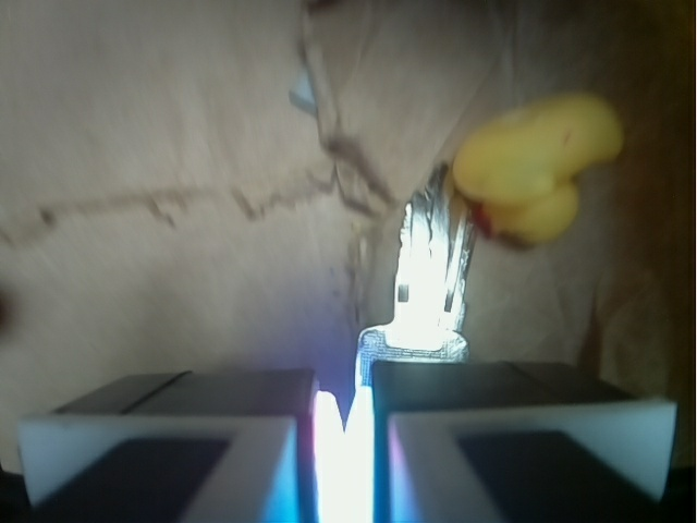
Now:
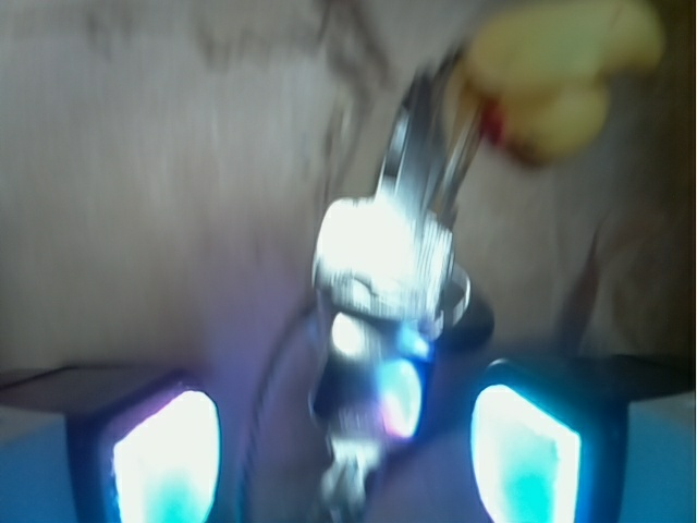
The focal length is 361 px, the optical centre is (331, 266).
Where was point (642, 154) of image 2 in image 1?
[621, 220]
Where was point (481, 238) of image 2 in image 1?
[491, 315]
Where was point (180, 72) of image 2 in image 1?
[229, 232]
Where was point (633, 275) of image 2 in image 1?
[631, 328]
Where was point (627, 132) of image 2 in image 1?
[605, 203]
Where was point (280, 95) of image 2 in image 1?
[307, 234]
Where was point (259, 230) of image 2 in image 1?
[305, 341]
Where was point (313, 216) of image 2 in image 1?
[346, 323]
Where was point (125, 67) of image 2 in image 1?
[188, 235]
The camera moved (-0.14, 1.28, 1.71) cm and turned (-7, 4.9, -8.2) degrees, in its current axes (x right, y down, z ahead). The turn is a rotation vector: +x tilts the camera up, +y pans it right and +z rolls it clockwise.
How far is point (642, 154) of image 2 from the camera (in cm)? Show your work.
In image 1: (621, 220)
Lens distortion: too large to triangulate
Depth ≈ 7.4 cm
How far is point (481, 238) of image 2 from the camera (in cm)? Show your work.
In image 1: (491, 315)
Lens distortion: small
Without the rotation = (491, 315) rotated by (7, -4.9, 8.2) degrees = (449, 289)
Parallax in y = 289 - 238 = 51 px
Pixels from centre = 289 - 266 = 23 px
Depth = (focal length * move down - pixels from centre * move ahead) / parallax = (361 * 1.28 - 23 * 1.71) / 51 = (462.08 - 39.33) / 51 = 422.75 / 51 = 8.3 cm
